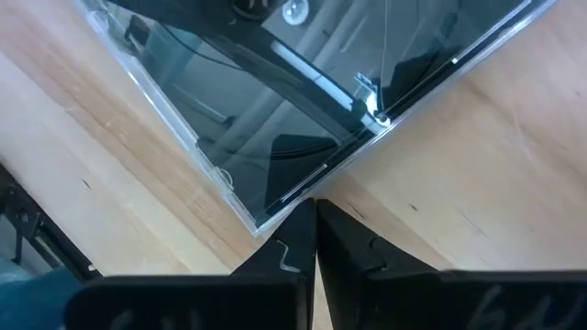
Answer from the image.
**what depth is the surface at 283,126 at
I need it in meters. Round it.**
Maybe 0.10 meters.

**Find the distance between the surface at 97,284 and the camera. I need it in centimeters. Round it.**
It's 3 centimeters away.

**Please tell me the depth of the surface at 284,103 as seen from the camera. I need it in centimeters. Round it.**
Maybe 10 centimeters.

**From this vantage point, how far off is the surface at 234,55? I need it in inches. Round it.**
4 inches from the camera.

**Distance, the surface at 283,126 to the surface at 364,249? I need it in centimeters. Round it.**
About 5 centimeters, straight-line.

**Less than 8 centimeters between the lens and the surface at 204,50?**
no

